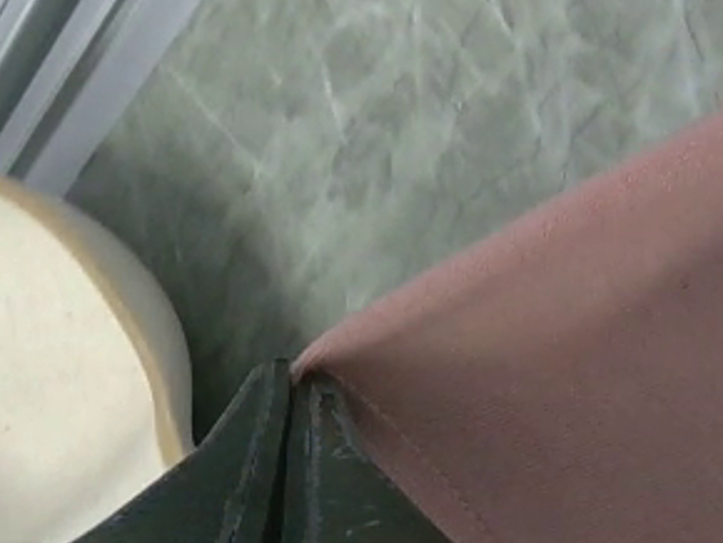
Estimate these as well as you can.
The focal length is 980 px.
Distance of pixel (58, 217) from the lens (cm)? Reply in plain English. From the lens, pixel (58, 217) is about 18.7 cm away.
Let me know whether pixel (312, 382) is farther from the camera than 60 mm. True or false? true
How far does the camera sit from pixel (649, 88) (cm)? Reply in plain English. In this image, the depth of pixel (649, 88) is roughly 14.6 cm.
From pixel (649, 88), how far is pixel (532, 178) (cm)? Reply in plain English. The real-world distance between pixel (649, 88) and pixel (532, 178) is approximately 2.4 cm.
